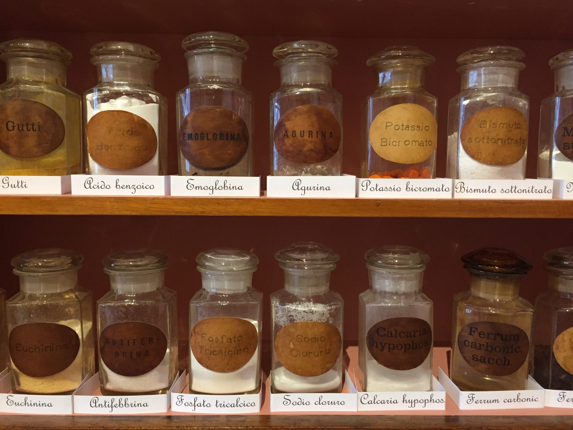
distance the jar neck at (48, 282) to the aged brown label at (43, 348): 0.073 m.
point (84, 195) distance from viewpoint: 0.630 m.
the jar neck at (48, 282) depth from viewpoint: 0.673 m.
depth reading for the glass apothecary jar at (307, 323): 0.662 m.
